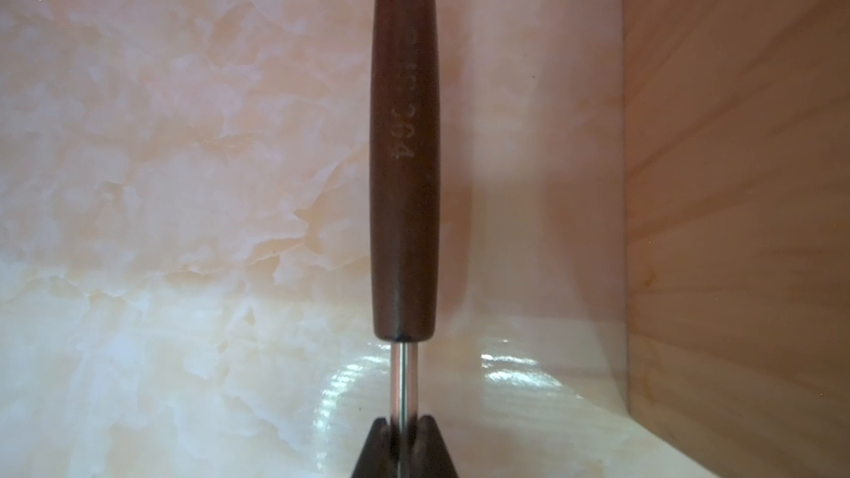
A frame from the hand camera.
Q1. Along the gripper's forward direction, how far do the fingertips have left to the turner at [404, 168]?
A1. Looks like 2.3 centimeters.

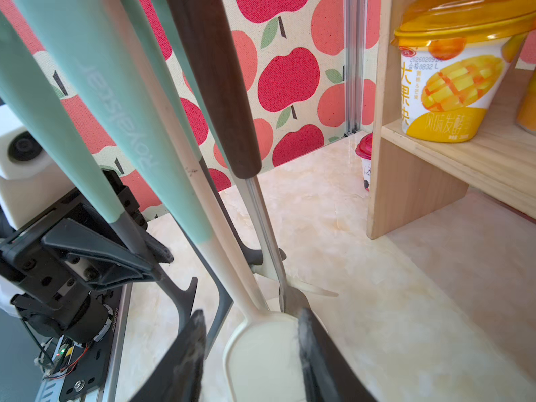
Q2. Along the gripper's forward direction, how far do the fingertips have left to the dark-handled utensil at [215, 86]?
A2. Looks like 4.3 centimeters.

